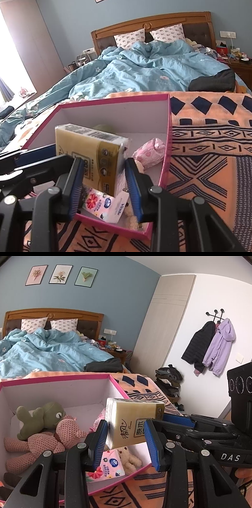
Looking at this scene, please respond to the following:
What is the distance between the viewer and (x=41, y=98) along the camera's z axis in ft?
3.60

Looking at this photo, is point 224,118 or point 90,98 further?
point 90,98

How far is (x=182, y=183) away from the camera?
0.24 meters

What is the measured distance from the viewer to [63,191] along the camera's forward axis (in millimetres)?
74

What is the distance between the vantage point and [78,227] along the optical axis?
0.700ft

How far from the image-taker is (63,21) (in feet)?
6.46

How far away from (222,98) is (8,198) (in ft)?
1.58

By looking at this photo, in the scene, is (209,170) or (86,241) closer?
(86,241)

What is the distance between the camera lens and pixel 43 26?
2.03 metres

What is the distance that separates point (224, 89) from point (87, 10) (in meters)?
2.30

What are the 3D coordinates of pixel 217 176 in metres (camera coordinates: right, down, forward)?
(0.174, 0.093, 0.227)

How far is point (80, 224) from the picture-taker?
219 mm

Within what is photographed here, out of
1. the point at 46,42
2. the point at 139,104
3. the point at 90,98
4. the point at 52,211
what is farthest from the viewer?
the point at 46,42

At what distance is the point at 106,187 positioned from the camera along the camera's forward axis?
11.9cm

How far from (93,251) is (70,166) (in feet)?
0.60

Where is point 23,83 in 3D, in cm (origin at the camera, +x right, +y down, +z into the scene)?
(-180.6, -77.1, 210.6)

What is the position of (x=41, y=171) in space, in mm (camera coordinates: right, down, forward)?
(-63, 35, 95)

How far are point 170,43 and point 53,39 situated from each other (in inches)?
89.57

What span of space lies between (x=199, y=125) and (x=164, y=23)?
1810 millimetres

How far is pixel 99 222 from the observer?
0.415 ft

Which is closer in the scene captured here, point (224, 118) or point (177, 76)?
point (224, 118)

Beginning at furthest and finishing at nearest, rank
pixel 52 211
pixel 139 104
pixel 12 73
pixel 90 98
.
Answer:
pixel 12 73
pixel 90 98
pixel 139 104
pixel 52 211

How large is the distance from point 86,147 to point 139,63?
116.7cm
